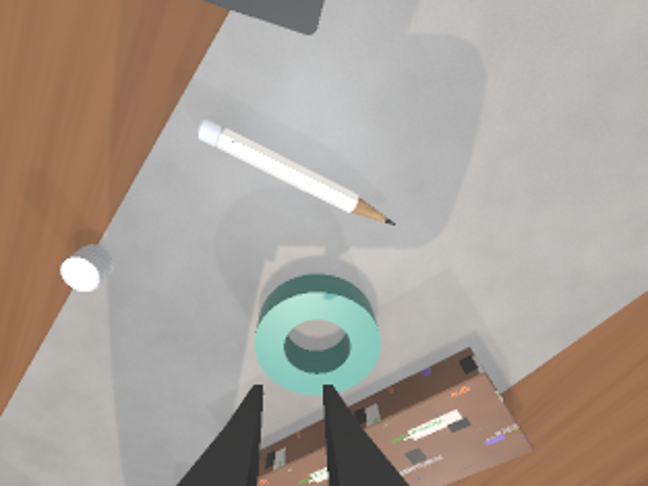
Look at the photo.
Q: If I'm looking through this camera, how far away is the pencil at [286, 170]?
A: Looks like 16.3cm.
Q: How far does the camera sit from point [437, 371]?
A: Around 20.4cm.
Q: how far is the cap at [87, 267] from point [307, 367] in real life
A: I get 11.3cm.
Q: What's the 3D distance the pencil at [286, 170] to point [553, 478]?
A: Close to 26.2cm.
